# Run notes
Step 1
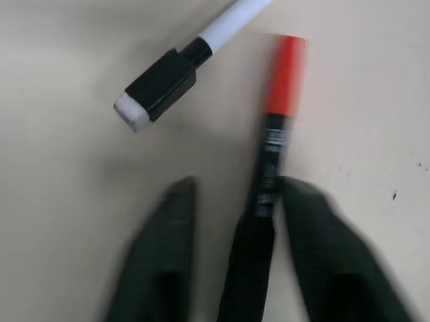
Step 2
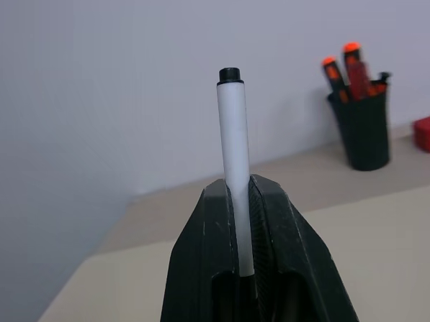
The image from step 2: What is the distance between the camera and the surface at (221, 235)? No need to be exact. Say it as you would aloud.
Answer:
Seven centimetres
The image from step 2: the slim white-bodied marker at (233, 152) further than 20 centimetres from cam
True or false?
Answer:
False
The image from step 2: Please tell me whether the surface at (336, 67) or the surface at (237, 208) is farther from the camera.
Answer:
The surface at (336, 67)
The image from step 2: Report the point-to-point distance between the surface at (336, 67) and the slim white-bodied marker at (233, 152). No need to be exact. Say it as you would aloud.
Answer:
Forty-one centimetres
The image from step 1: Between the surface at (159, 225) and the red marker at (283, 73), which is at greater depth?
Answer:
The red marker at (283, 73)
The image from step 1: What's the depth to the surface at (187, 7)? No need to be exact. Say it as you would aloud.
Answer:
Eleven centimetres
